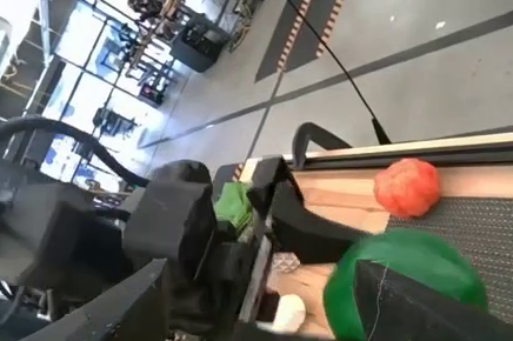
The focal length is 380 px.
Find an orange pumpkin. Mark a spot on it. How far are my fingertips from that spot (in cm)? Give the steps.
Where the fingertips would meet: at (269, 273), depth ≈ 10.9 cm
Orange pumpkin: at (407, 186), depth ≈ 44.7 cm
Forward = object depth − fingertip depth = 44.7 − 10.9 = 33.8 cm
Right of the fingertips ≈ 19.6 cm
Down from the fingertips ≈ -4.5 cm
Straight-line distance = √(forward² + right² + down²) = √(33.8² + 19.6² + (-4.5)²) = 39.3 cm
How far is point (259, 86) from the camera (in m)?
3.442
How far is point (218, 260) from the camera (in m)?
0.227
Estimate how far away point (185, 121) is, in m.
5.207
